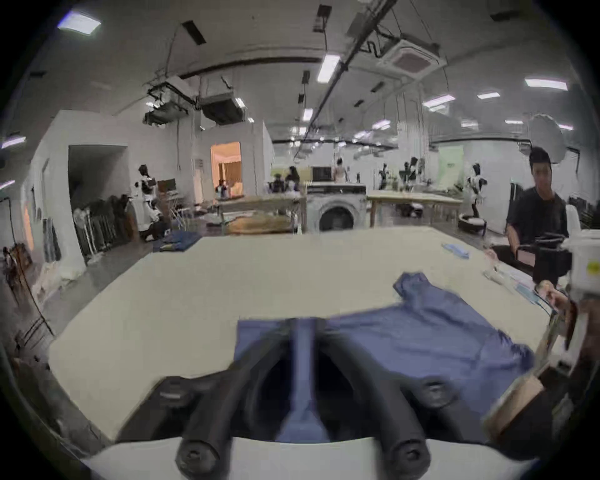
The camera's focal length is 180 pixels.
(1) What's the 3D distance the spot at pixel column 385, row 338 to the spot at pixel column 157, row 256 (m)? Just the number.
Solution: 1.051
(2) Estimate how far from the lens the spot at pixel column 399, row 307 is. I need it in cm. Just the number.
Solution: 41.2
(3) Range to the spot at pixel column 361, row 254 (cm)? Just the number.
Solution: 78.2
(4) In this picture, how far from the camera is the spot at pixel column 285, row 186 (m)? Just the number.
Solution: 2.861
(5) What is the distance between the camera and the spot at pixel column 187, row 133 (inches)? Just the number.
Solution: 173.7
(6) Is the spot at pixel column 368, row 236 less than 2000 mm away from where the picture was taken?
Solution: yep
